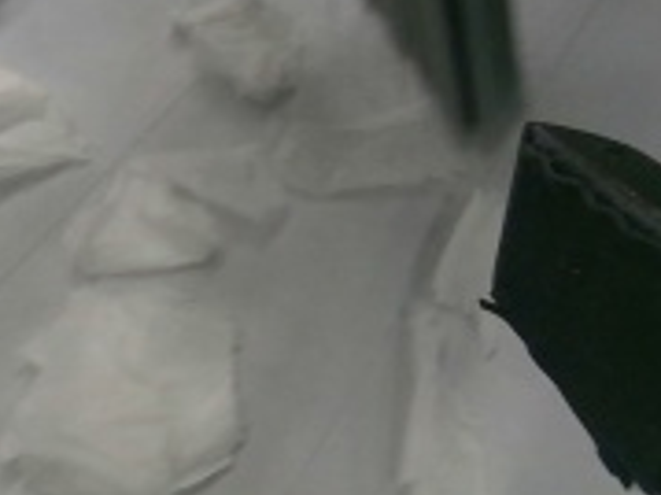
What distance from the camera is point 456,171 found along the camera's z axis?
24.4 cm

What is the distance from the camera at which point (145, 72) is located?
0.819 feet

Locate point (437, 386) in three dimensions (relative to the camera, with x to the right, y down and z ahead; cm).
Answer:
(2.5, 3.4, 20.3)

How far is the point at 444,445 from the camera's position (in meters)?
0.195

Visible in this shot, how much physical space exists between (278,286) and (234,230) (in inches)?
0.79

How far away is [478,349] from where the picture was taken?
21.1 centimetres

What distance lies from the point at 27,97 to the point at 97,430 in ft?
0.368

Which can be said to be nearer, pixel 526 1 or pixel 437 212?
pixel 437 212

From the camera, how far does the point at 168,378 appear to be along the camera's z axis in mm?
186

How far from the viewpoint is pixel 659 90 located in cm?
28.2

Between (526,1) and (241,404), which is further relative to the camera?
(526,1)

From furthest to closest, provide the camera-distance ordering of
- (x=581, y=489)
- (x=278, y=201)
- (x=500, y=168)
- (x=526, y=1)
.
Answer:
(x=526, y=1) > (x=500, y=168) > (x=278, y=201) > (x=581, y=489)

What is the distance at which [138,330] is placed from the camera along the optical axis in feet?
0.633

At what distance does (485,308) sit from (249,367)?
62 mm

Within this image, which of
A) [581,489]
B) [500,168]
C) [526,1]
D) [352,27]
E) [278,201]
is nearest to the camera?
[581,489]

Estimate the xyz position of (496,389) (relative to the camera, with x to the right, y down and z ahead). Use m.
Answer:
(0.039, 0.035, 0.205)

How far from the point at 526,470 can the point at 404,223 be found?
0.072 meters

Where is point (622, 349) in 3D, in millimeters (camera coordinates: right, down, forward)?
(30, 11, 92)

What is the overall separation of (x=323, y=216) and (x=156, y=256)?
0.049 metres

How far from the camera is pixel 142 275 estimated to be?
0.667 feet

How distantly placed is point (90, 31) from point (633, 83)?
179 millimetres

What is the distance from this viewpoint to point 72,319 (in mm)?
192

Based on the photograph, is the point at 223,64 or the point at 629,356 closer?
the point at 629,356
